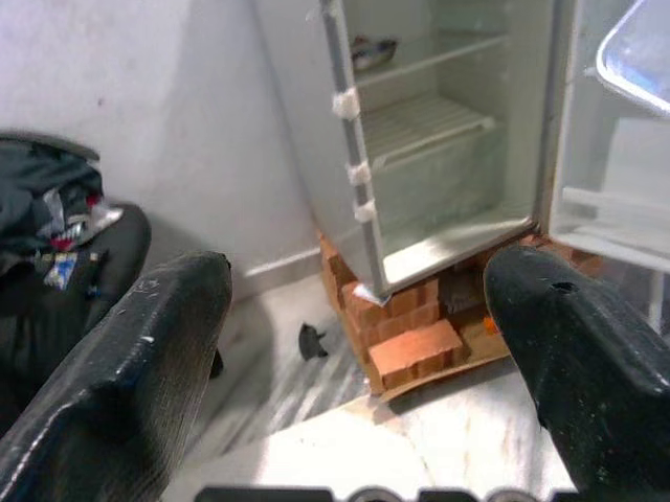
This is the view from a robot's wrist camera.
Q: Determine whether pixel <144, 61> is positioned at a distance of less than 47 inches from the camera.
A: Yes.
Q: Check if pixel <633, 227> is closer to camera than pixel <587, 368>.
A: No.
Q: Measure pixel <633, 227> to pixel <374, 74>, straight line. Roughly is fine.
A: 22 inches.
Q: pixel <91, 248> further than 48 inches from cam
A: No.
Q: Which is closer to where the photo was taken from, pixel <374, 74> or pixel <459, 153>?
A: Pixel <374, 74>.
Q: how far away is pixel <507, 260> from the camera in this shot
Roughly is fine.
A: 4 inches.
